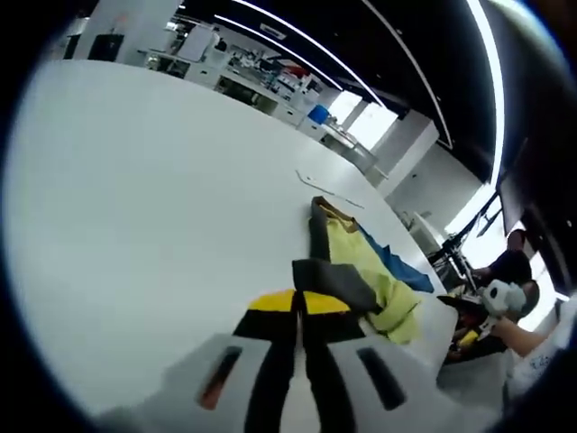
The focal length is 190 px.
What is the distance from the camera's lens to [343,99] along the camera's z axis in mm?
6489

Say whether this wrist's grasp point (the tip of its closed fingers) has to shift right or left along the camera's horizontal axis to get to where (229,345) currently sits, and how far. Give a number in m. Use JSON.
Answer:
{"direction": "left", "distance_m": 0.024}

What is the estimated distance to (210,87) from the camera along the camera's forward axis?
5.291ft

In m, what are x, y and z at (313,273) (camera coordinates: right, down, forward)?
(0.012, 0.044, 0.130)

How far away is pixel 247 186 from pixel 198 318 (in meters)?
0.237

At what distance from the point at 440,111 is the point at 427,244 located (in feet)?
9.745

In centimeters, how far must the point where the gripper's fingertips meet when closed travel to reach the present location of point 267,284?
9.1

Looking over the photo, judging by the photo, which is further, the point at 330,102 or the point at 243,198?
the point at 330,102

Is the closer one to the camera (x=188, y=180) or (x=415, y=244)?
(x=188, y=180)

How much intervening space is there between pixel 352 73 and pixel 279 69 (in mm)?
2250

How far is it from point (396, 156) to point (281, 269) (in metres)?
4.712

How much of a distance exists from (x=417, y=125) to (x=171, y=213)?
5.111 meters

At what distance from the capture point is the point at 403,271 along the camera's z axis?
465 millimetres

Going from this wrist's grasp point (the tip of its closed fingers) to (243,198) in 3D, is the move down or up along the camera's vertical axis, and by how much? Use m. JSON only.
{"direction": "up", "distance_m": 0.071}

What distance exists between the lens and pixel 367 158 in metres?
2.753

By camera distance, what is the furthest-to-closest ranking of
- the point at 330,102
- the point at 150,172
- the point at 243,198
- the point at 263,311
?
the point at 330,102
the point at 243,198
the point at 150,172
the point at 263,311

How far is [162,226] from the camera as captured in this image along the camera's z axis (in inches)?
6.62

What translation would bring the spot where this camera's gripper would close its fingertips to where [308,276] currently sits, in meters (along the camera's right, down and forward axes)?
(0.011, -0.004, 0.006)

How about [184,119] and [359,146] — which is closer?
[184,119]

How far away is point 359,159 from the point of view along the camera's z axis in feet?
9.169

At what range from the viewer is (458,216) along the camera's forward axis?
139.71 inches

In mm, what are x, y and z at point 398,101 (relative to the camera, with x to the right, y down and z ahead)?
(2902, -3135, 4182)

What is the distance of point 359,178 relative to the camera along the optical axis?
1.055 metres

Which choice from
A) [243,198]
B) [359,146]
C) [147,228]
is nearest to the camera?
[147,228]

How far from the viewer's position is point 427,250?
2.057m

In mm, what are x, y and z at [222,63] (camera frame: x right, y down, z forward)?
(-852, -1682, 1548)

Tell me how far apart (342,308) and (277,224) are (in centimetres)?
21.7
